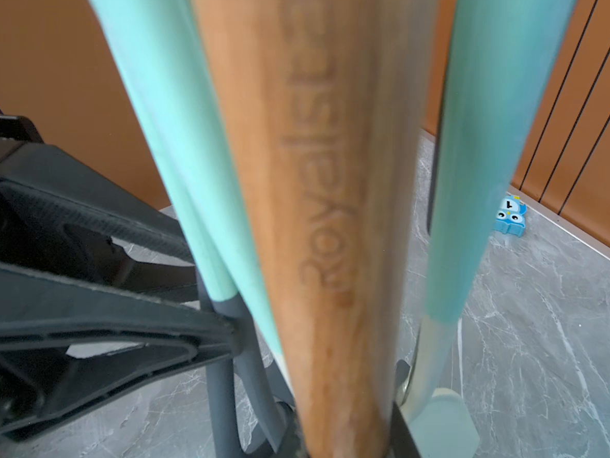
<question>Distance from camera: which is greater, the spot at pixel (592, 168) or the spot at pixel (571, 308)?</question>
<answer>the spot at pixel (592, 168)</answer>
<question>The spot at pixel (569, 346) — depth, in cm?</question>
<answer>about 36.6 centimetres</answer>
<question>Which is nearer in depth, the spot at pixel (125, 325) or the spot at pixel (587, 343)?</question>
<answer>the spot at pixel (125, 325)</answer>
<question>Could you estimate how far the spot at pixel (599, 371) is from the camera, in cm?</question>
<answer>about 34.5 centimetres</answer>
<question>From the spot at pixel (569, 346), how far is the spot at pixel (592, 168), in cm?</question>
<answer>about 26.0 centimetres</answer>
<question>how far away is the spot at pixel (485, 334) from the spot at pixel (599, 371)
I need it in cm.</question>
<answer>about 12.1 centimetres</answer>
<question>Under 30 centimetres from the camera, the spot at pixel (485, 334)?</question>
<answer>no</answer>
